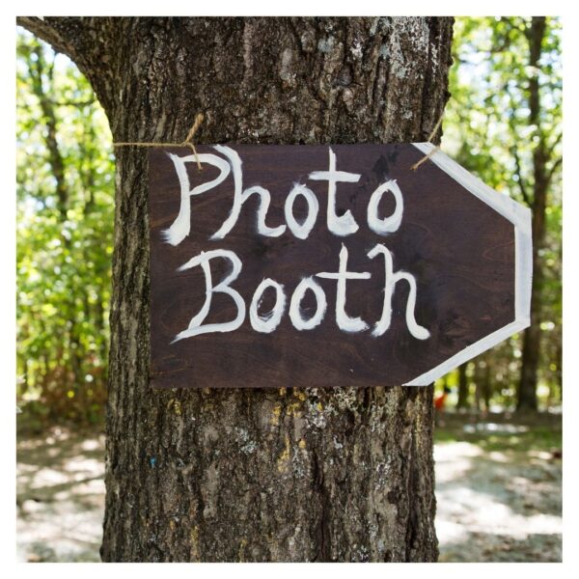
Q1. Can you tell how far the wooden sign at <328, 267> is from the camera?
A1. Approximately 42.7 in

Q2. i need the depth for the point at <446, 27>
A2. Approximately 45.8 in

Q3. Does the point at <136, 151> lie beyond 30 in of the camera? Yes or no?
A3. Yes

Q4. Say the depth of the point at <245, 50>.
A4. Approximately 43.3 in

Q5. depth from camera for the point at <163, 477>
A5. Approximately 43.4 in

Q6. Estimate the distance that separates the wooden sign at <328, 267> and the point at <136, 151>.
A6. Approximately 11.5 in

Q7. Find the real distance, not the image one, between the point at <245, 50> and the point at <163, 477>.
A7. Approximately 21.0 in

